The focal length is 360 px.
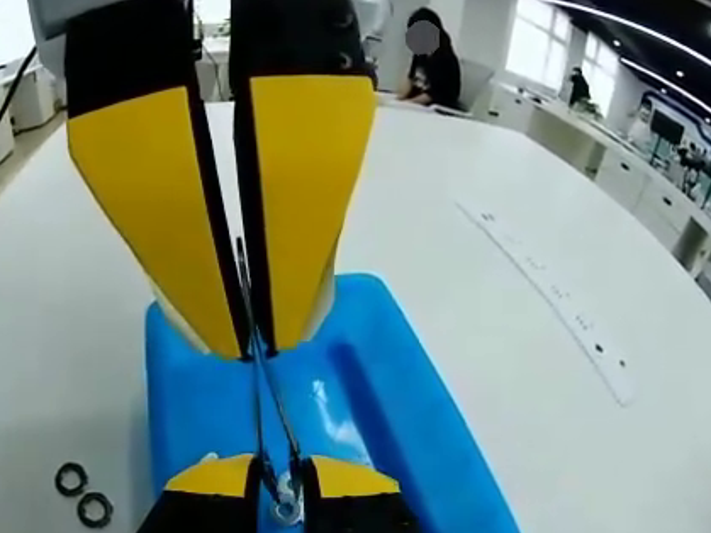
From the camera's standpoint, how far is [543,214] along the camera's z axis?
472 mm

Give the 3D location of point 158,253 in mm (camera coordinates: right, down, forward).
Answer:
(-30, -2, 49)

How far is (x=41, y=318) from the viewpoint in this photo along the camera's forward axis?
0.581 ft

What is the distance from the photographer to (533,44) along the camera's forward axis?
372.5 cm

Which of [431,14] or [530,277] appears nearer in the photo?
[530,277]

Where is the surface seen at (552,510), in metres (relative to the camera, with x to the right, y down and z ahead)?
(0.126, 0.136, 0.153)

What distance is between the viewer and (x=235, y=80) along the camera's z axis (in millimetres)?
52

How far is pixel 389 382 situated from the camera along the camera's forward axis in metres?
0.18

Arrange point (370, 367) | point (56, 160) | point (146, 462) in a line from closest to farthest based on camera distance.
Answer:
point (146, 462) < point (370, 367) < point (56, 160)

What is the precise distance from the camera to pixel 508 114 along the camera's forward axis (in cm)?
286.7

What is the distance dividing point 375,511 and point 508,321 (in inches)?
9.23

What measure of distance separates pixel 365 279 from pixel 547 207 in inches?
17.17

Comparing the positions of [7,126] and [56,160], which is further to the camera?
[7,126]

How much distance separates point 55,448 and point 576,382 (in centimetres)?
35.0

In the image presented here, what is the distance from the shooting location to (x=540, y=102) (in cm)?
257.1

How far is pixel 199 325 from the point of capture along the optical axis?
0.06 meters

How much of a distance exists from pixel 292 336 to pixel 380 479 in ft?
0.17
